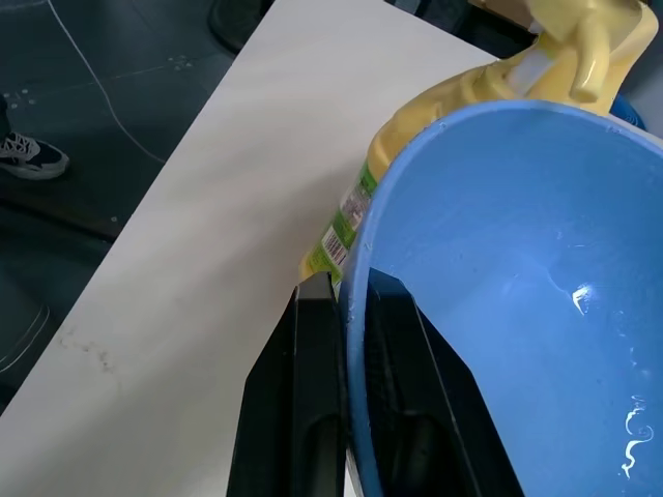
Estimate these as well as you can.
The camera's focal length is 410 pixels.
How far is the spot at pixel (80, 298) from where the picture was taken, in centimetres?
Roughly 22.3 centimetres.

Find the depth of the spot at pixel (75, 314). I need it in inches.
Its depth is about 8.6 inches.

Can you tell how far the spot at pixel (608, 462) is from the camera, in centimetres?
Approximately 13.4 centimetres.

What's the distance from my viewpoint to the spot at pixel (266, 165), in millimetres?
319 millimetres, roughly.

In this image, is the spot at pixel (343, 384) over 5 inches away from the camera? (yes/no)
no

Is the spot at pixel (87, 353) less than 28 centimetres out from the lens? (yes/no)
yes

